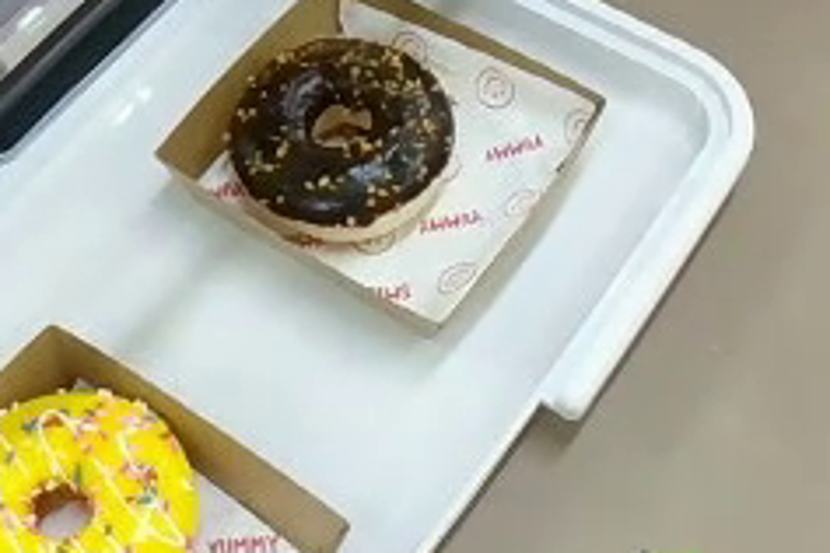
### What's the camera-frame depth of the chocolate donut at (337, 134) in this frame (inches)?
20.5 in, roughly.

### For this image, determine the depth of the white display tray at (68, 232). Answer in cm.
About 53.0 cm.

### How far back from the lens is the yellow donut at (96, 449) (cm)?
Around 44.4 cm.

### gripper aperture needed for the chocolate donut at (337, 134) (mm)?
Just about 92 mm.

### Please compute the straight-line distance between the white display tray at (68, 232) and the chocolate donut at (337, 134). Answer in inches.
I'd say 4.7 in.

